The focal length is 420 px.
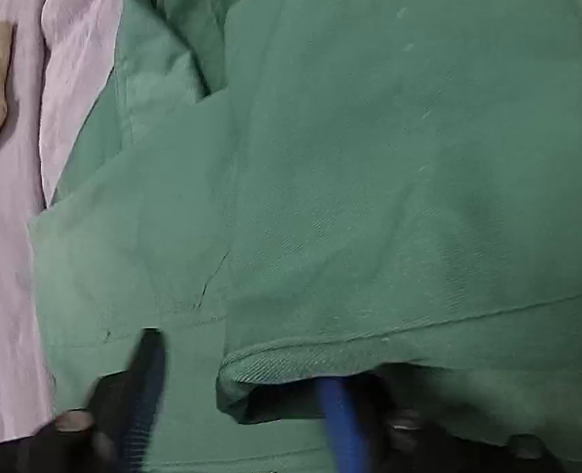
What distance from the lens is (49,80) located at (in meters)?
0.324

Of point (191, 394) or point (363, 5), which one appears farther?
point (191, 394)

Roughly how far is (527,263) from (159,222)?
140mm

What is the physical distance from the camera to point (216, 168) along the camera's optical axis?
15.0 cm

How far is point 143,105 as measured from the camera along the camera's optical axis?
176 mm

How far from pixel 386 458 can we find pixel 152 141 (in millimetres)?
150

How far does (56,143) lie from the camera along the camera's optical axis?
0.973ft

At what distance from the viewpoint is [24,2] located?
1.230 ft

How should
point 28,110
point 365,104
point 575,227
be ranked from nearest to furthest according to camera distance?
point 575,227 < point 365,104 < point 28,110

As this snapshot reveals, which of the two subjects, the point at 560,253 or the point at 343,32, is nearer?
the point at 560,253

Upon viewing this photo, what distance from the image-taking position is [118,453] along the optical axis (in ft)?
0.220

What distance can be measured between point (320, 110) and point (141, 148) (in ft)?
0.317

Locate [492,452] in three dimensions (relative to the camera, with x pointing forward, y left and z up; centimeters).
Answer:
(7.1, -4.2, -4.3)

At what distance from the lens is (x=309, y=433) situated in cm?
12.0

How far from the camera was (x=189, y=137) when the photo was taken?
15.8cm

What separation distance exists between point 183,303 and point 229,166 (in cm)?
5.7

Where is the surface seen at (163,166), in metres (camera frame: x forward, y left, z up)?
(0.167, 0.052, 0.029)
